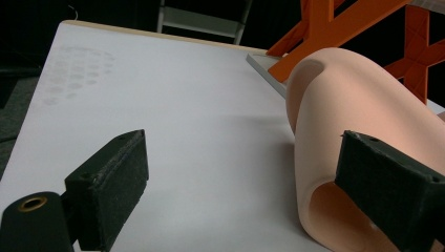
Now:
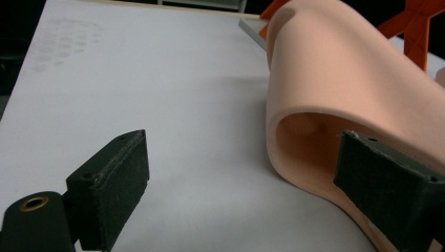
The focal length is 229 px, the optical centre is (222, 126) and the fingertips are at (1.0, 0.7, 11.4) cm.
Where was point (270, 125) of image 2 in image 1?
[306, 186]
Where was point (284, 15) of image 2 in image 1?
[311, 66]
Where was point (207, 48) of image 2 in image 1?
[218, 84]
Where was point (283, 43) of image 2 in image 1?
[312, 95]
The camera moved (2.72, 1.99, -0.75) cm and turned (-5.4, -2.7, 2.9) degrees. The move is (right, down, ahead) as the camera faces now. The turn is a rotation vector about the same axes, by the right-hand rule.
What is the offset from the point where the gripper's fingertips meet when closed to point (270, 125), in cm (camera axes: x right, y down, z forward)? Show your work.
In image 1: (306, 186)
Lens distortion: small
With the camera's turn undone = (306, 186) rotated by (5.4, 2.7, -2.9) degrees = (319, 160)
Disparity in x = 319 - 270 = 49 px
Pixels from centre = 319 - 222 = 97 px
Depth = (focal length · move right - pixels from centre · move ahead) / disparity = (229 · 2.72 - 97 · (-0.75)) / 49 = (622.88 - (-72.75)) / 49 = 695.63 / 49 = 14.2 cm
Right of the camera = (x - centre x) · depth / focal length = (270 - 222) · 14.2 / 229 = 3.0 cm
Down from the camera = (y - centre y) · depth / focal length = (125 - 126) · 14.2 / 229 = -0.1 cm
From the fingertips = (right, down, depth) - fingertips = (3.0, -0.1, 14.2) - (1.0, 0.7, 11.4) = (2.0, -0.8, 2.8) cm
Between the fingers? no
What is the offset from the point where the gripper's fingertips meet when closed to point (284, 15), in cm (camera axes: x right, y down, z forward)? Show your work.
In image 1: (311, 66)
Lens distortion: small
With the camera's turn undone = (311, 66) rotated by (5.4, 2.7, -2.9) degrees = (323, 36)
Disparity in x = 323 - 284 = 39 px
Pixels from centre = 323 - 222 = 101 px
Depth = (focal length · move right - pixels from centre · move ahead) / disparity = (229 · 2.72 - 101 · (-0.75)) / 39 = (622.88 - (-75.75)) / 39 = 698.63 / 39 = 17.9 cm
Right of the camera = (x - centre x) · depth / focal length = (284 - 222) · 17.9 / 229 = 4.8 cm
Down from the camera = (y - centre y) · depth / focal length = (15 - 126) · 17.9 / 229 = -8.7 cm
From the fingertips = (right, down, depth) - fingertips = (4.8, -8.7, 17.9) - (1.0, 0.7, 11.4) = (3.8, -9.4, 6.5) cm
Between the fingers? no
